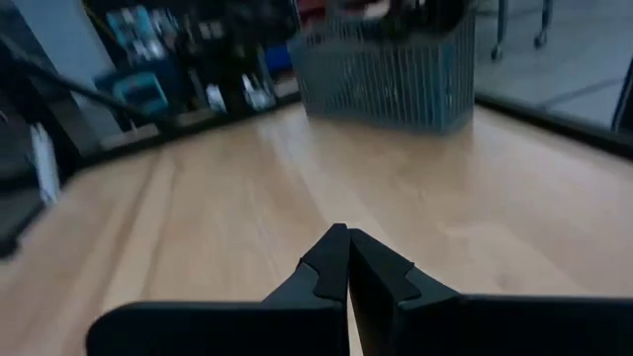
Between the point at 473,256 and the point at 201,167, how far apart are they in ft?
1.433

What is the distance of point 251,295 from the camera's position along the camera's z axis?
10.96 inches

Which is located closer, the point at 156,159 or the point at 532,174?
the point at 532,174

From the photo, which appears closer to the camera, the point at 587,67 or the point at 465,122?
the point at 465,122

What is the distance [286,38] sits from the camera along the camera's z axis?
554 mm

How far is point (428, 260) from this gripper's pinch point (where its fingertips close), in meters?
0.185

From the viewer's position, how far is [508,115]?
1.491 ft

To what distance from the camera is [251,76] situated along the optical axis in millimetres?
702

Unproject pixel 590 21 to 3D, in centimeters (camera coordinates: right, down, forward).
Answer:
(304.5, -178.0, 355.5)

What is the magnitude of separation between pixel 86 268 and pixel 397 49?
467 millimetres

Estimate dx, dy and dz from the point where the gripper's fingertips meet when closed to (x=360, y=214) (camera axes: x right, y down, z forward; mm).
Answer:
(34, 17, 231)

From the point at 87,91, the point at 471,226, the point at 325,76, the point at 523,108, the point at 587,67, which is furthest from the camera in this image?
the point at 587,67

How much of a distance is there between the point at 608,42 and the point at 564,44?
0.352 meters

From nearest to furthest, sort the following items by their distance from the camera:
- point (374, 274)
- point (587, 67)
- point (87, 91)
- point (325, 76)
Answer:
1. point (374, 274)
2. point (325, 76)
3. point (87, 91)
4. point (587, 67)

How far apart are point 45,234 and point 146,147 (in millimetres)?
272

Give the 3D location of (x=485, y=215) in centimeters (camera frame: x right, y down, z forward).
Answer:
(15.6, 3.2, 29.8)

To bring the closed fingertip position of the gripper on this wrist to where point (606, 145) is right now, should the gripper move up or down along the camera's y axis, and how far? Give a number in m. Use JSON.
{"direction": "up", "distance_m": 0.055}

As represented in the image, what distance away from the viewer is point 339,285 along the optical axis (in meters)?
0.064

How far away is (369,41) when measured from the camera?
46.5 centimetres

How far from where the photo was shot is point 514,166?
351 millimetres

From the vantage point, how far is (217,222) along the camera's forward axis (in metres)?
0.388

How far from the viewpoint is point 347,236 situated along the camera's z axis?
0.092m

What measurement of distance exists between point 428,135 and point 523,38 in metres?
4.263

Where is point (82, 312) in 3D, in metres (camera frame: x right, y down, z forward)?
(-0.227, 0.127, 0.304)

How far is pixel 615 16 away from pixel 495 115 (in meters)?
4.619

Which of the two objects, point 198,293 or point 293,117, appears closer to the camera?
point 198,293

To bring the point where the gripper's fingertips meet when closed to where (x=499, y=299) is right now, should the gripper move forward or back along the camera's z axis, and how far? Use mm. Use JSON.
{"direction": "back", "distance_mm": 73}
